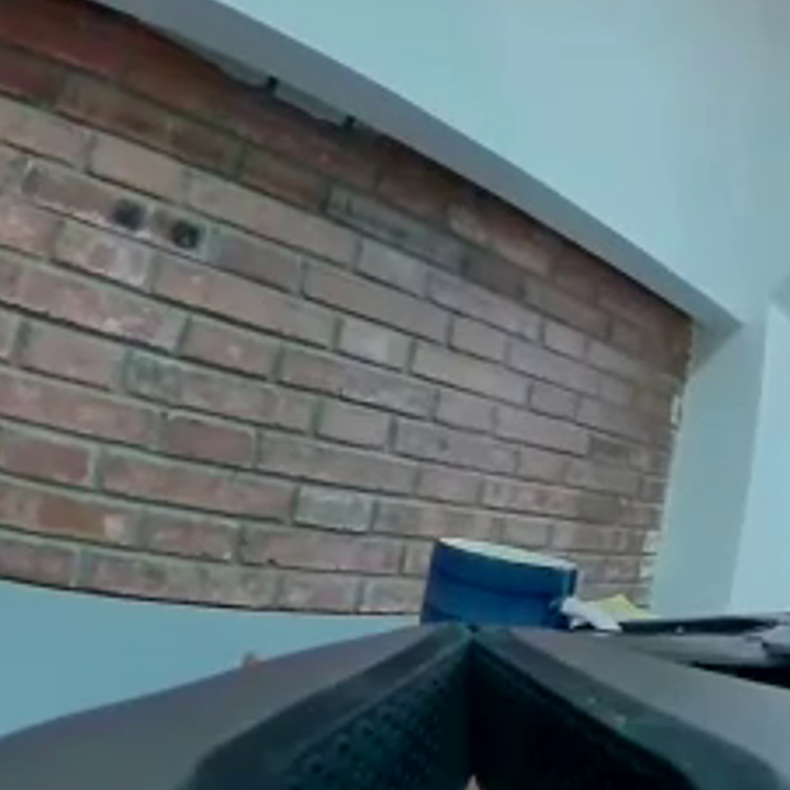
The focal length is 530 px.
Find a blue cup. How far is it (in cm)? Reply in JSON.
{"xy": [501, 582], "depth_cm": 21.8}
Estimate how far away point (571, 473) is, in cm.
95.1
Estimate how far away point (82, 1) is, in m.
0.490
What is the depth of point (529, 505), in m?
0.892
